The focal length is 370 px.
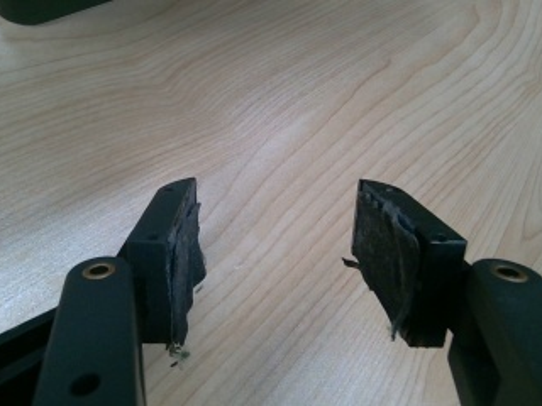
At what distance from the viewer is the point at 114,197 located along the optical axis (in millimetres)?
133

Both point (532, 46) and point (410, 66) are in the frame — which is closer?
point (410, 66)

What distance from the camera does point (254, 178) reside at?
0.16 m

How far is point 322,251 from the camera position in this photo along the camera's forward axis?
0.16 m

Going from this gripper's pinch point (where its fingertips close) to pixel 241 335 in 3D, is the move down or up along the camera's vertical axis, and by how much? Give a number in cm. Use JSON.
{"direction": "down", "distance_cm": 4.6}

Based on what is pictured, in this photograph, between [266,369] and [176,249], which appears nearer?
[176,249]

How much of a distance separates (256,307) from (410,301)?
72mm

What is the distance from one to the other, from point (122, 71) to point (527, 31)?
1.126 ft

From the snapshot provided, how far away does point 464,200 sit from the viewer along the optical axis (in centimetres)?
21.2

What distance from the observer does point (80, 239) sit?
12.2 cm

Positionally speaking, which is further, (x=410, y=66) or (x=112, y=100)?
(x=410, y=66)

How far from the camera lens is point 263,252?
149mm

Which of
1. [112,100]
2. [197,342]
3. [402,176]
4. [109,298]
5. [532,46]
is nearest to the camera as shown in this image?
[109,298]

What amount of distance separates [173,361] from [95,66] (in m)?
0.12

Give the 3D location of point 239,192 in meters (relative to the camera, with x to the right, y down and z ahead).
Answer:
(-0.014, -0.005, 0.155)

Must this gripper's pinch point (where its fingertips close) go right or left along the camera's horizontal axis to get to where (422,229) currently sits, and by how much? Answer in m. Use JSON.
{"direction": "right", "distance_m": 0.031}

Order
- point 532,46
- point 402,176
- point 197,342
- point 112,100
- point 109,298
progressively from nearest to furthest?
point 109,298 → point 197,342 → point 112,100 → point 402,176 → point 532,46

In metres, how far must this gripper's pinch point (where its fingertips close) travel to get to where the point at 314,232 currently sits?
0.06

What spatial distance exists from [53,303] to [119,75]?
97 millimetres

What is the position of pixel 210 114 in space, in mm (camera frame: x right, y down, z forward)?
(-27, -40, 165)

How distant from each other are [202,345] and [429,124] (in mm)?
182

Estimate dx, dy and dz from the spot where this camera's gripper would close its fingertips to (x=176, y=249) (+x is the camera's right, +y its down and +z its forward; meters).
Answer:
(-0.022, 0.008, -0.031)

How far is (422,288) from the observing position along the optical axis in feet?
0.26

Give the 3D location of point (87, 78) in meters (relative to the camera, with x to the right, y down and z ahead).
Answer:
(-0.076, -0.052, 0.146)

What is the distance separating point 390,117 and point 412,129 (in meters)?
0.01

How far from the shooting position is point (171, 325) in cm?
7.6

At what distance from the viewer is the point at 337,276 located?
0.16 m
